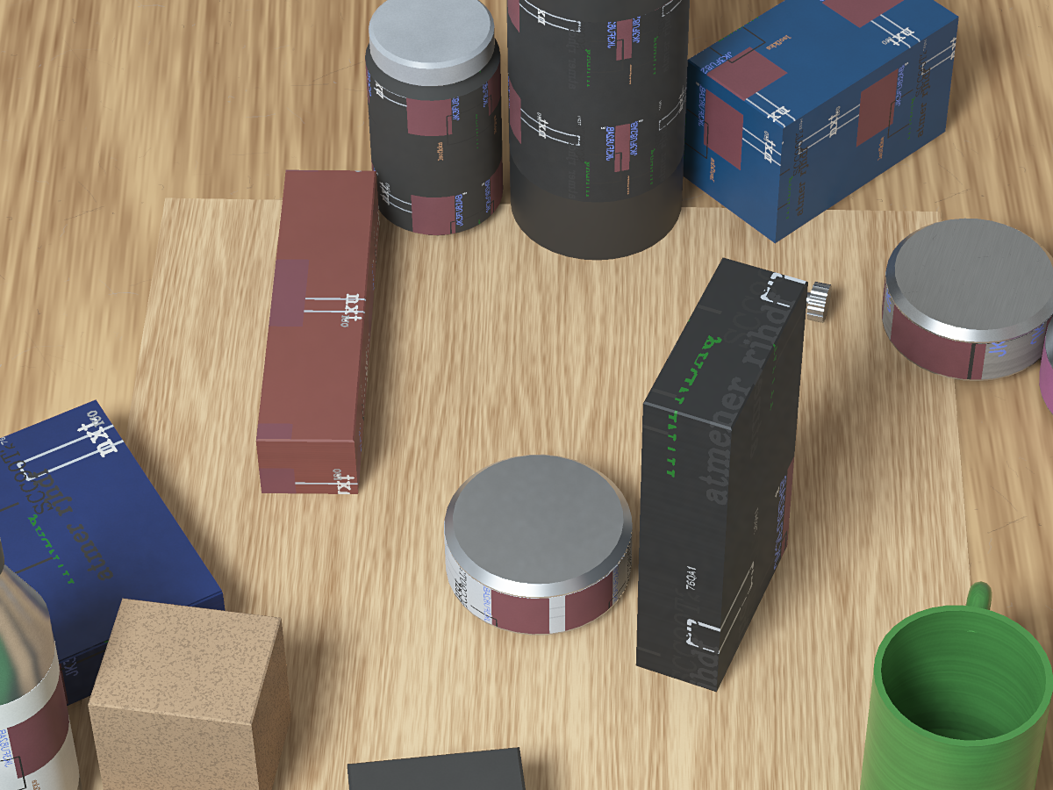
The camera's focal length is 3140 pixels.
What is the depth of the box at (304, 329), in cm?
147.8
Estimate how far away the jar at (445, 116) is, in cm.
154.6
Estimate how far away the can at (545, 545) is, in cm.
140.1
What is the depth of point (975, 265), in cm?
152.1
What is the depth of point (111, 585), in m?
1.39
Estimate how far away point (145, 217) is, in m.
1.60
